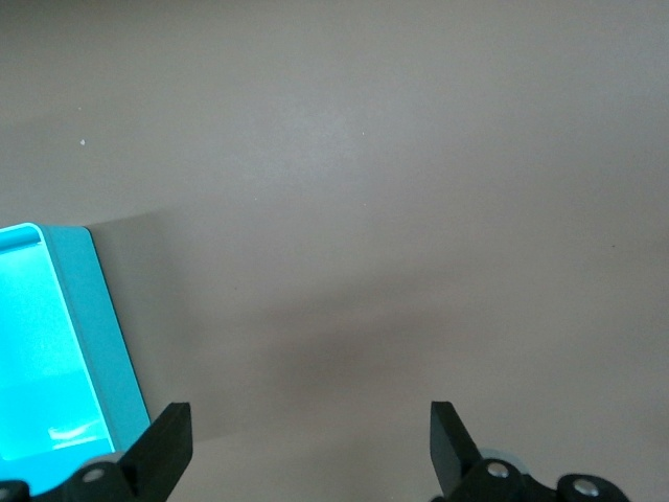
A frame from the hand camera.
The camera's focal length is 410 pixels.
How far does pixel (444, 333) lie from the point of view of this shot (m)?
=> Roughly 0.570 m from the viewpoint.
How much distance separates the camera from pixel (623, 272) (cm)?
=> It's about 56.1 cm away.
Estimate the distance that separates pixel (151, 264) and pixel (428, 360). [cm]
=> Around 40.8 cm.
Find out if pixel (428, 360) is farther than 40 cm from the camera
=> Yep
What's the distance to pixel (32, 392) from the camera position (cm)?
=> Somewhere near 57.6 cm.
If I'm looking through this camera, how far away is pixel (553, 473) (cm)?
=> About 60.3 cm.
